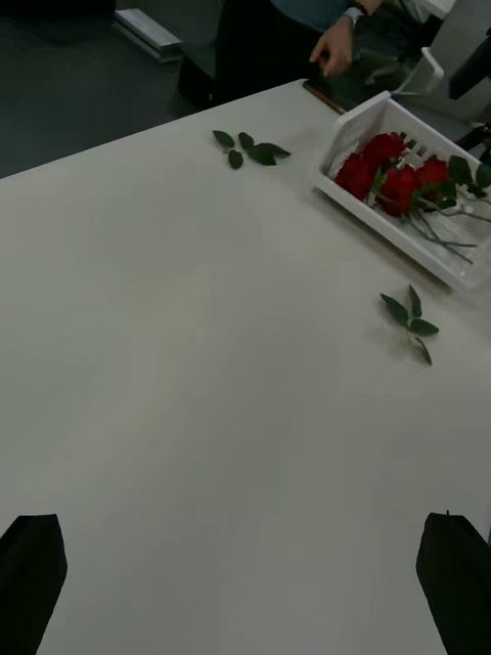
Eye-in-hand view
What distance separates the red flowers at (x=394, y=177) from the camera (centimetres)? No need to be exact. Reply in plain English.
The estimated depth of the red flowers at (x=394, y=177) from the camera is 70 cm.
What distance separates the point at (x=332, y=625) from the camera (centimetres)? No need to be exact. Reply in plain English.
The estimated depth of the point at (x=332, y=625) from the camera is 35 cm.
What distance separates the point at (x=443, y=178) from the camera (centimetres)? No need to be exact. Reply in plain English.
The estimated depth of the point at (x=443, y=178) from the camera is 76 cm.
